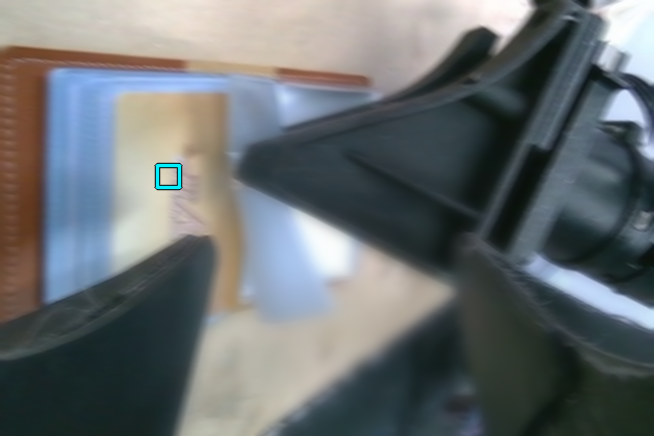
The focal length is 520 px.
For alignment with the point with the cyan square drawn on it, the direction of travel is left.
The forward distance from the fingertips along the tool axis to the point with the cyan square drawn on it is 1.2 inches.
